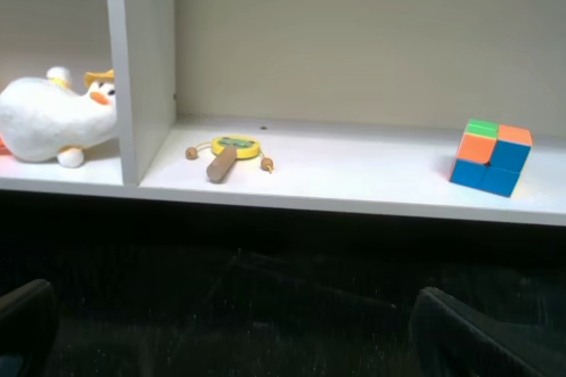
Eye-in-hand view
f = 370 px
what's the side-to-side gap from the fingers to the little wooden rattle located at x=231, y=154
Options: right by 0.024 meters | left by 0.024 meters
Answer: left by 0.024 meters
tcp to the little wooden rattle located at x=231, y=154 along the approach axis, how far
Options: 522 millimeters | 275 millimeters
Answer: 275 millimeters
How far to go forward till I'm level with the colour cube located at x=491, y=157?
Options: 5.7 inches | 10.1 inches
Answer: 10.1 inches
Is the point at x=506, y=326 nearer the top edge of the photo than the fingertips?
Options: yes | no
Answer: no
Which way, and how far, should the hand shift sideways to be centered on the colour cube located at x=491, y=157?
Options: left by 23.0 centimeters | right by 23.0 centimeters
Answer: right by 23.0 centimeters
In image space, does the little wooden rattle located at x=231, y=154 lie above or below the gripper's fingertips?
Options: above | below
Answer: above
